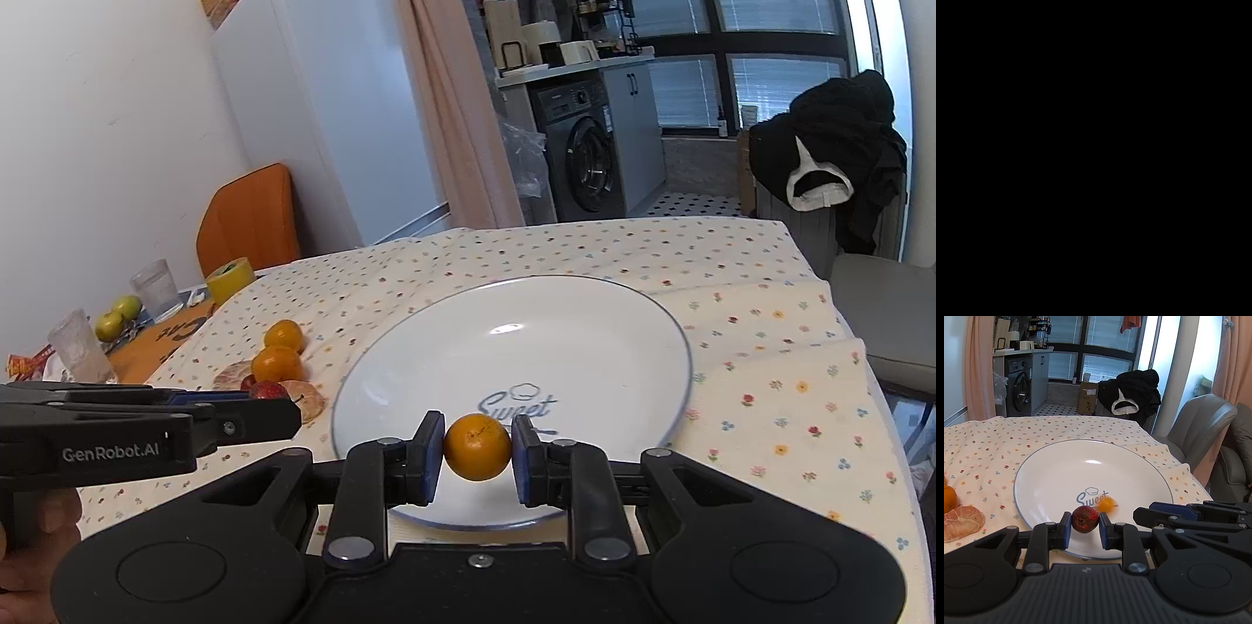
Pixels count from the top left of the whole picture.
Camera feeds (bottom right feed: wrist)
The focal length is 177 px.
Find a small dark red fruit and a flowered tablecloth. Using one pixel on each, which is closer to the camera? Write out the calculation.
Small dark red fruit: pixel (1085, 521), depth: about 14.1 cm
Flowered tablecloth: pixel (998, 439), depth: about 33.2 cm
Compare the depths: 14.1 < 33.2
Closer to the camera: small dark red fruit
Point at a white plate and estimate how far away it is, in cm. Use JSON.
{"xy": [1050, 468], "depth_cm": 25.6}
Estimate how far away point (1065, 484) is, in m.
0.252
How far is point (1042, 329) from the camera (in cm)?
185.6
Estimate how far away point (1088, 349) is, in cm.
213.3
